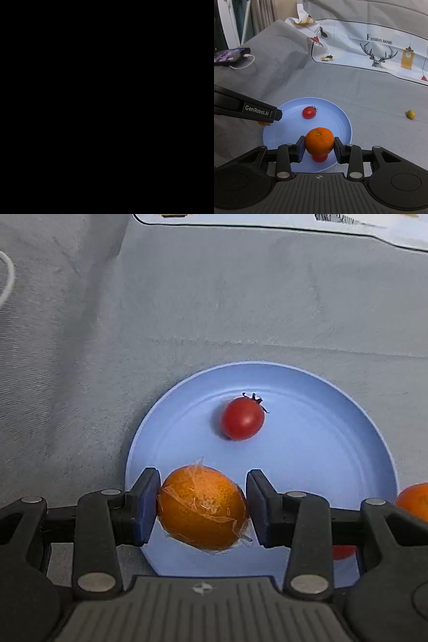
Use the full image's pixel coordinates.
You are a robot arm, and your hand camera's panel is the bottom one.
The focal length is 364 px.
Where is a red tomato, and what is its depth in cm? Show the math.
Location: (242, 418)
Edge pixels: (220, 430), (263, 406)
Span in pixels = sqrt((263 - 220)**2 + (430 - 406)**2) = 49 px
True span ~ 3.7 cm
Depth = focal length * true span / span in pixels = 364 * 3.7 / 49 = 27.5 cm
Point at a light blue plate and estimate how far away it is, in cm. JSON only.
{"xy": [313, 453], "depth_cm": 27.3}
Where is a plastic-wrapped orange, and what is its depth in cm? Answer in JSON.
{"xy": [201, 514], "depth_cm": 12.2}
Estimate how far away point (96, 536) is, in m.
0.077
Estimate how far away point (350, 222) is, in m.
0.491
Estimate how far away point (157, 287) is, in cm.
37.3
